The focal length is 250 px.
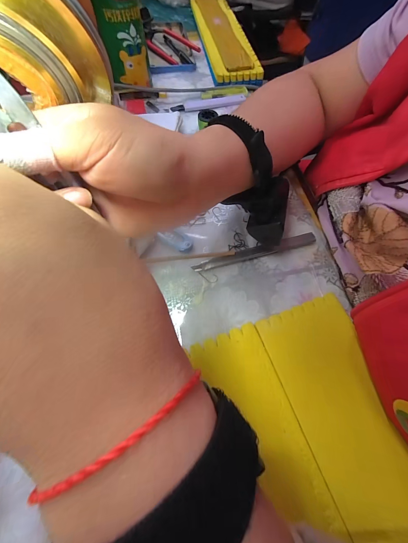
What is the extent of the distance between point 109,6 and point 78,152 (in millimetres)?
336

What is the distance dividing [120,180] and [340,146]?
23.0 cm

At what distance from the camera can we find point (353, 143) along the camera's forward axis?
0.218 meters

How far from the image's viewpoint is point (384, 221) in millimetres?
181

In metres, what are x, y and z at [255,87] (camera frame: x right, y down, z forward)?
(0.089, -0.315, 0.395)

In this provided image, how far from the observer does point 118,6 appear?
0.298m

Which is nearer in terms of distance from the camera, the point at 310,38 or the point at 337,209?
the point at 337,209

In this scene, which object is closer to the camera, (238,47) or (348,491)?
(348,491)

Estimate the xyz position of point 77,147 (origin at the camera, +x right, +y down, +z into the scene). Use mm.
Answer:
(-59, -59, 119)

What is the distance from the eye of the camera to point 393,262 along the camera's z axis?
18.5 cm

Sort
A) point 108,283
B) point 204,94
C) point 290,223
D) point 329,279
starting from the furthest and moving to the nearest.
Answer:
point 204,94
point 290,223
point 329,279
point 108,283

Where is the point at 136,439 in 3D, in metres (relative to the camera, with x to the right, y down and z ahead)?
(-0.016, 0.040, 0.067)

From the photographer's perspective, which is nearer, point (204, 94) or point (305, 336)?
point (305, 336)

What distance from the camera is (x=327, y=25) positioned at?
0.873m

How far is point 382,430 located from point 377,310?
0.098m

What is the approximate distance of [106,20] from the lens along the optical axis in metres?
0.310

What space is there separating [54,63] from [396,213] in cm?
24.1

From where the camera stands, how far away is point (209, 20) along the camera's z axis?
44.7 cm

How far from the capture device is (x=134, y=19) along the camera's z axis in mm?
317

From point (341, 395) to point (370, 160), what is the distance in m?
0.193

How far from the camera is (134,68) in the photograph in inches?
14.22

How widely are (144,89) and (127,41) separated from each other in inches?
2.34

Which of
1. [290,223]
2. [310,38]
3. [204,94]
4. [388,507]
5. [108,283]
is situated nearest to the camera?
[108,283]
